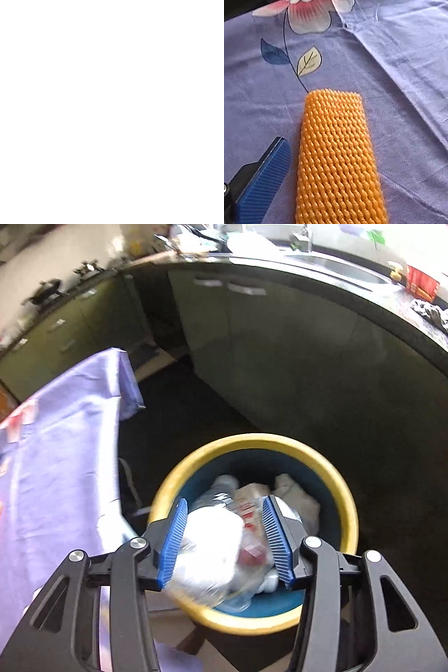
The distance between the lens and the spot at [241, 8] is 1614 millimeters.
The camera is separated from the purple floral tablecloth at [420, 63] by 279 millimeters.
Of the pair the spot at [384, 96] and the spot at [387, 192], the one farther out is the spot at [384, 96].
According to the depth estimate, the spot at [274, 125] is 243 millimeters from the camera.
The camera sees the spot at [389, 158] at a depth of 213 millimeters.
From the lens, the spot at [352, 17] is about 336 millimeters away.
